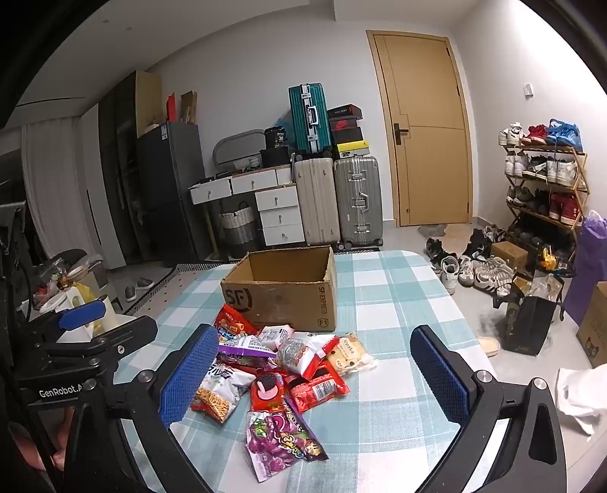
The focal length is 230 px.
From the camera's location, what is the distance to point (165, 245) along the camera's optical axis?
228.0 cm

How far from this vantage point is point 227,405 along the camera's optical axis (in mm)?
268

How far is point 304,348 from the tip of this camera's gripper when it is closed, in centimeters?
22.1

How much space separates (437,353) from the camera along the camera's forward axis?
3.15 inches

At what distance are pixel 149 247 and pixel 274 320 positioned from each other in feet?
9.451

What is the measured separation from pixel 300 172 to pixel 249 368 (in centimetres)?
200.0

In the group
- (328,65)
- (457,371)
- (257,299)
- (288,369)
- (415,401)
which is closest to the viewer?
(457,371)

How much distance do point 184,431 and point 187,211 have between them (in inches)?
89.71

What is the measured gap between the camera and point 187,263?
7.689ft

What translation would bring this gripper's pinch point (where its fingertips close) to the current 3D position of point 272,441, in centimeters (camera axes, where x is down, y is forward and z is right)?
(17.0, 7.8, -4.9)

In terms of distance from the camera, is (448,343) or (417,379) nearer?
(417,379)

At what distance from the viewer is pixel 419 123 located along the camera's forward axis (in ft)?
6.648

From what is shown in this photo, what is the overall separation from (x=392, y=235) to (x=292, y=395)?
234.2 cm

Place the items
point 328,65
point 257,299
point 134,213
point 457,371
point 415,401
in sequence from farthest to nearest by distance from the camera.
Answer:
1. point 134,213
2. point 328,65
3. point 257,299
4. point 415,401
5. point 457,371

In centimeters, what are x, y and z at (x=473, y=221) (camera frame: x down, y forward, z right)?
(-50.1, 231.2, 192.7)

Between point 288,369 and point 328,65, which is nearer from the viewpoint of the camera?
point 288,369

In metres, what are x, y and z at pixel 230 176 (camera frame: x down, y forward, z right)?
(-0.848, 2.054, -0.821)

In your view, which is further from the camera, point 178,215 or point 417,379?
point 178,215

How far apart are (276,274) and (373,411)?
0.425 meters

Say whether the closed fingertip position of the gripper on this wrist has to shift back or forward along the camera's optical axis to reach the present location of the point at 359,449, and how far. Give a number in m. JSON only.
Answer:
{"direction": "forward", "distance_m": 0.084}

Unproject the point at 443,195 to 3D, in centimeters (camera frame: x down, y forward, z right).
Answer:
(-77.7, 228.8, 147.6)

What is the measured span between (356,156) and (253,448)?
2233mm

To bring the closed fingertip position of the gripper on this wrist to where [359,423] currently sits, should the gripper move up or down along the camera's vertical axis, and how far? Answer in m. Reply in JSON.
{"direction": "down", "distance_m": 0.176}

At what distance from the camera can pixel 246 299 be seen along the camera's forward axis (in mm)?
440

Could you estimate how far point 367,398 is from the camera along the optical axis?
0.944 feet

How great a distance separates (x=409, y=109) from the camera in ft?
6.504

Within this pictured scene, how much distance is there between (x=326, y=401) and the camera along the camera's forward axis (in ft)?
0.960
